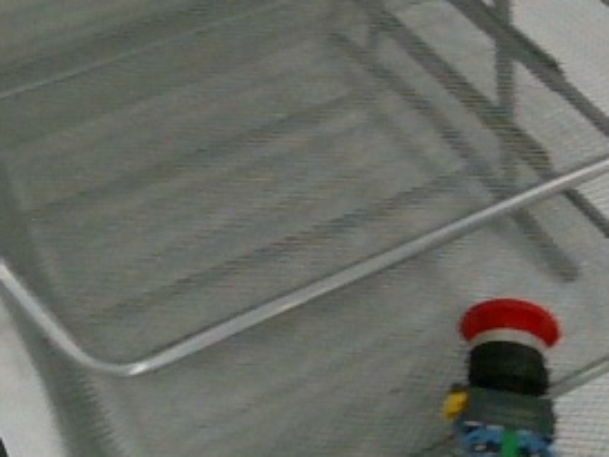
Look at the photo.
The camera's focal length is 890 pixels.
For point (578, 130) versus point (409, 25), the deeper object is point (409, 25).
From the lens, point (429, 137) is about 56 centimetres away.
The range from the camera to point (578, 132) is 38 centimetres.
Straight-line distance, point (578, 132) to point (166, 21): 29 centimetres.
The direct distance between point (409, 25) and point (409, 368) works out to 21 centimetres.
